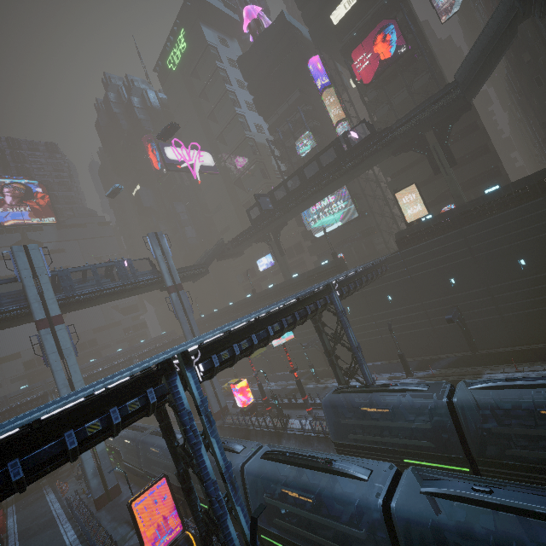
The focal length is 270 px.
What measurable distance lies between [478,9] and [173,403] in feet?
241

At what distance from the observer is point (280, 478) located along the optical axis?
49.3 feet

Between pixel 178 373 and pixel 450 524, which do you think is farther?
pixel 178 373

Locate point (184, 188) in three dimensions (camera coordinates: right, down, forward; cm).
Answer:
(-2581, -2457, 7981)

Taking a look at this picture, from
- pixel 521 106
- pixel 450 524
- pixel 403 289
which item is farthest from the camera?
pixel 521 106

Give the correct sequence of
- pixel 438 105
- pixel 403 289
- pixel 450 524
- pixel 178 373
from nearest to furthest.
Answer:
pixel 450 524 → pixel 178 373 → pixel 438 105 → pixel 403 289

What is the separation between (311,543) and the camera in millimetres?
12297

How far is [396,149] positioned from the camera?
31547mm

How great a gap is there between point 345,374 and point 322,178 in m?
23.6

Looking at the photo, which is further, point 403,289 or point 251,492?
point 403,289

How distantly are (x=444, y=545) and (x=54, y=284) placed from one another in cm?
4200

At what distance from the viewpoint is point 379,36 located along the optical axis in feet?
115

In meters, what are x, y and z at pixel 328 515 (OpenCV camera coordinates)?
(2.35, 10.22, 11.50)

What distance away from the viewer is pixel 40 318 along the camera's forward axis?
2734 cm

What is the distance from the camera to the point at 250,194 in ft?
208

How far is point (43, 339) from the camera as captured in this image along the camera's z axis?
27.0 m

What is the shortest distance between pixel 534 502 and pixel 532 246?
2344 centimetres

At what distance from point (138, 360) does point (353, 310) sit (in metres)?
45.6

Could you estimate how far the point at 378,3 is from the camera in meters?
36.8

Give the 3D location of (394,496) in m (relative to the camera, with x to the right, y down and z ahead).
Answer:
(4.19, 7.71, 9.40)

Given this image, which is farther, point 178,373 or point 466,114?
point 466,114

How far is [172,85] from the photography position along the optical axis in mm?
74188

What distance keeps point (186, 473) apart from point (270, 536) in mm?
5568
